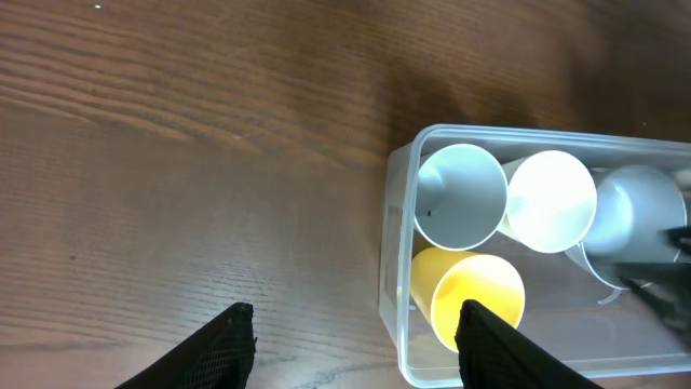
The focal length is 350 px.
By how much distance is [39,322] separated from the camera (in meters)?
0.287

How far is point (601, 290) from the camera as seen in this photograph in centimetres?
38.9

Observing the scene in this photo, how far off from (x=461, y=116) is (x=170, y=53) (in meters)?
0.271

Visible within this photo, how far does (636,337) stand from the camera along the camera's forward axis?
1.185ft

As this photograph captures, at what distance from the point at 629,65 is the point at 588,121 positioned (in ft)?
0.261

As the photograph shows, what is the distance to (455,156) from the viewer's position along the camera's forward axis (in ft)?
0.889

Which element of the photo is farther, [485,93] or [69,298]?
[485,93]

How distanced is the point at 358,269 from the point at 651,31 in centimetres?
41.1

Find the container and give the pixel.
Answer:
[394, 269]

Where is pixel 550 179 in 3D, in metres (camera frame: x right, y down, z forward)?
(0.161, -0.012, 0.279)

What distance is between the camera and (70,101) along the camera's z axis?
0.282m

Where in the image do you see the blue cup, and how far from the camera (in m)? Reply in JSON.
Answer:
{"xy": [460, 197], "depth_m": 0.311}

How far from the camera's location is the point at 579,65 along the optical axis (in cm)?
36.8

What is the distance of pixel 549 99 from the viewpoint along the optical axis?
363 mm

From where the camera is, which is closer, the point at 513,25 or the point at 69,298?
the point at 69,298

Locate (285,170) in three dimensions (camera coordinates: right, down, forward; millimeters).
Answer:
(-57, -22, 318)

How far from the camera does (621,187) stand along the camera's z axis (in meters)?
0.342

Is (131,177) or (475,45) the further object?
(475,45)

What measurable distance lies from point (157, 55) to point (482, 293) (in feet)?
1.111
